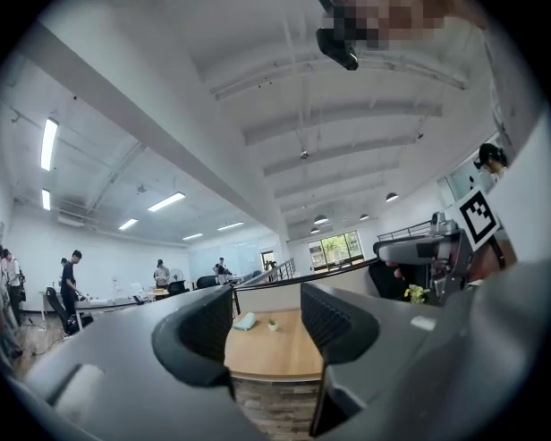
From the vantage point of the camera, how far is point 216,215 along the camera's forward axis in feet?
19.58

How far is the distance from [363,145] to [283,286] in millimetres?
4708

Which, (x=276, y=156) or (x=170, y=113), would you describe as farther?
(x=276, y=156)

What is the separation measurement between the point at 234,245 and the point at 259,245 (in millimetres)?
1252

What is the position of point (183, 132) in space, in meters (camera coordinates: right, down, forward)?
(-0.733, -0.717, 0.838)

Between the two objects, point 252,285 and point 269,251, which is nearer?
point 252,285

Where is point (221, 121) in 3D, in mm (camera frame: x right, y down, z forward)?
(-771, -1454, 1609)

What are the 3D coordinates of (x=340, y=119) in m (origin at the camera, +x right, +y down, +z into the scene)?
(1.366, -2.091, 2.273)

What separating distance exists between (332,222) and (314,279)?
5.89 m

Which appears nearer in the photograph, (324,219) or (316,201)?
(324,219)

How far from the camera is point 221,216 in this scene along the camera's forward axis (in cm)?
620.1

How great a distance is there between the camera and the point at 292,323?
88.4 cm

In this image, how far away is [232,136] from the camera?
195.1cm

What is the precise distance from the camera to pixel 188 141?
0.89 metres

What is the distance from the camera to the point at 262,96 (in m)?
1.81

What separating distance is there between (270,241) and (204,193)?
3.61 m

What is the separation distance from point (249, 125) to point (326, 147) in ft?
7.68

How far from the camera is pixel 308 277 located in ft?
4.13

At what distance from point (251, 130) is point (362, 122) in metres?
2.84

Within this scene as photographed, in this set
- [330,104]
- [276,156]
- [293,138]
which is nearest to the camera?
[330,104]

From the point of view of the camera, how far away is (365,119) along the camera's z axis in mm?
2616

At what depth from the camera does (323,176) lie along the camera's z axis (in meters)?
4.93

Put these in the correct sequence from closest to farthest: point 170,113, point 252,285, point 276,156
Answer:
1. point 170,113
2. point 252,285
3. point 276,156
